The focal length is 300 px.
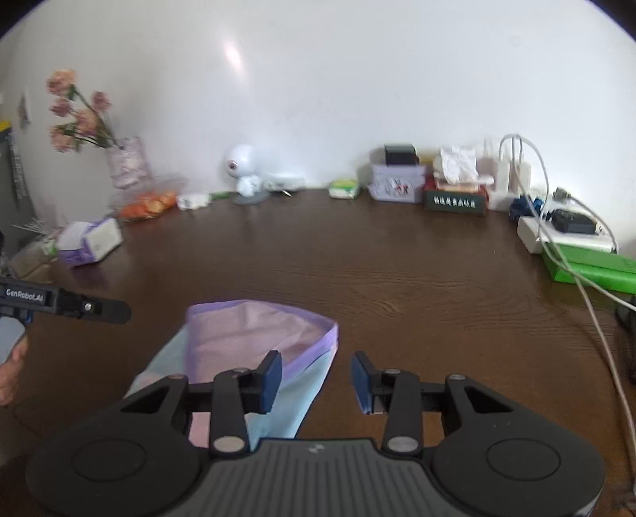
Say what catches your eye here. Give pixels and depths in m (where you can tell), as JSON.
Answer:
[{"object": "purple tissue box", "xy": [90, 241], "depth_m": 0.477}, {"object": "green box", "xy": [592, 267]}, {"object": "garment", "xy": [254, 338], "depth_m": 0.262}, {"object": "green packet", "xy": [344, 189], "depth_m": 0.541}]

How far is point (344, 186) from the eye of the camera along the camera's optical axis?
55.4 centimetres

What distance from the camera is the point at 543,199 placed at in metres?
0.359

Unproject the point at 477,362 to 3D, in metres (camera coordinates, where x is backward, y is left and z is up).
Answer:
(-0.204, -0.127, -0.060)

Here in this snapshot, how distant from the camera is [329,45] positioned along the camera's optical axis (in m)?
0.433

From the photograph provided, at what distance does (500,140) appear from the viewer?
413mm

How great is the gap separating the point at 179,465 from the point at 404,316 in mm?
243

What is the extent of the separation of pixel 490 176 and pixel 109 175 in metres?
1.372

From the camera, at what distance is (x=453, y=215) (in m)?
0.426

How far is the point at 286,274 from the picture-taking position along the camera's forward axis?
350 millimetres

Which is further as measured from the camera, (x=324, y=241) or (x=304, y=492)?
(x=324, y=241)

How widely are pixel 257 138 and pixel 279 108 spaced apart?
3.84 inches

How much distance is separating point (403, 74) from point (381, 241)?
338 millimetres

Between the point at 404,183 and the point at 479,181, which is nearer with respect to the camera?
the point at 479,181

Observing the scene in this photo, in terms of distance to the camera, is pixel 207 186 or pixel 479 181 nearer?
pixel 479 181

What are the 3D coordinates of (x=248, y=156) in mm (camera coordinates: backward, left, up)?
(-567, 145, 272)

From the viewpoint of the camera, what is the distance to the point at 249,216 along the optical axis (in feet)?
1.790

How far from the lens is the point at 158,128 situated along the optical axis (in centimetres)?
70.8
